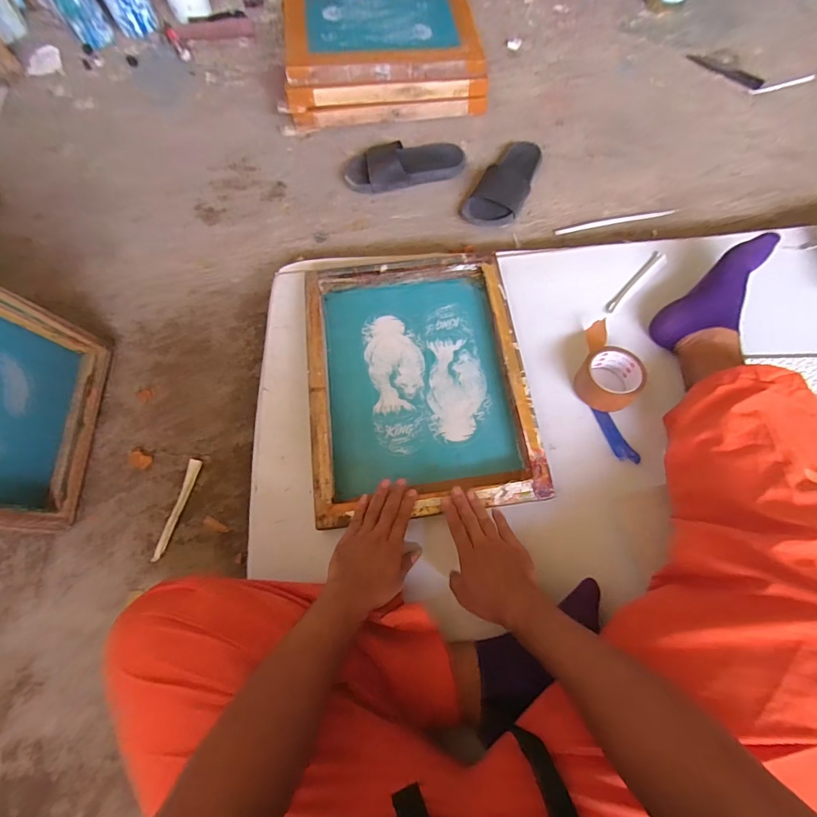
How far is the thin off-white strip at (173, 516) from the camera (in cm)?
71.5
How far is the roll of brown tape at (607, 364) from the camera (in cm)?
71.4
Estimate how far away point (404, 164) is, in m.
0.96
